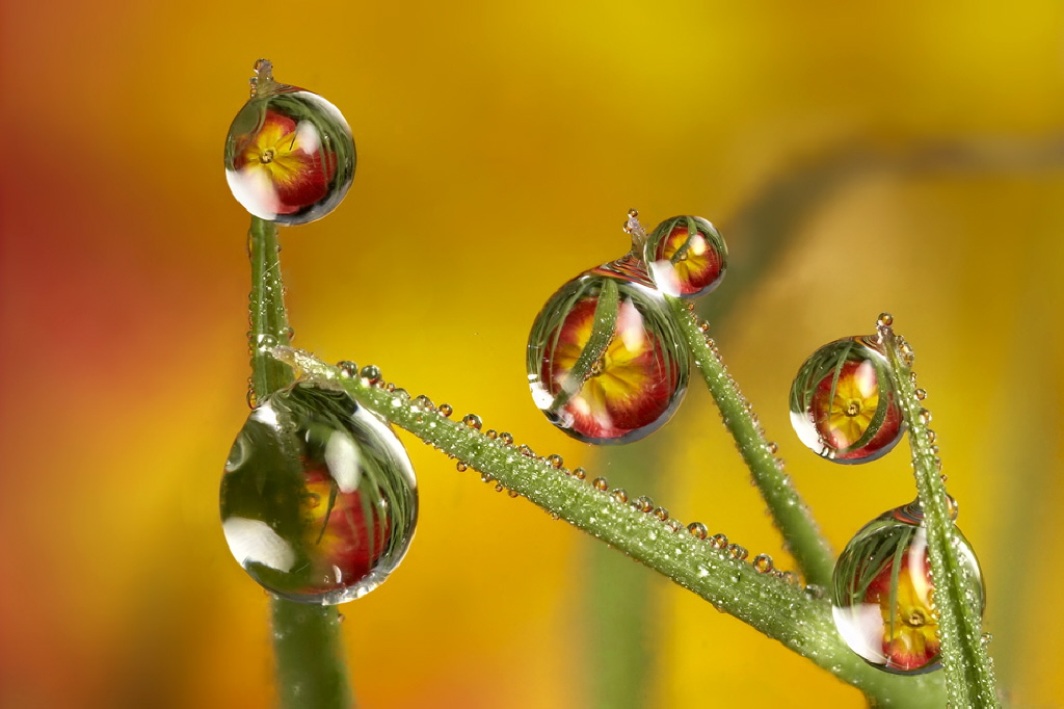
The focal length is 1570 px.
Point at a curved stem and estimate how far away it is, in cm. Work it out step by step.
Location: (636, 539)
Opposite edges: (280, 347), (939, 704)
Size in the image = √((939 - 280)² + (704 - 347)²) = 749 px
Physical size ≈ 1.4 cm
Depth = focal length × physical size / size in the image = 1570 × 1.4 / 749 = 2.9 cm
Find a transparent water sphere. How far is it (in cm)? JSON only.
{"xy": [317, 497], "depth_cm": 2.9}
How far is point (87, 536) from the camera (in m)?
0.04
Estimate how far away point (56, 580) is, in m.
0.04
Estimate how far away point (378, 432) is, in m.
0.03
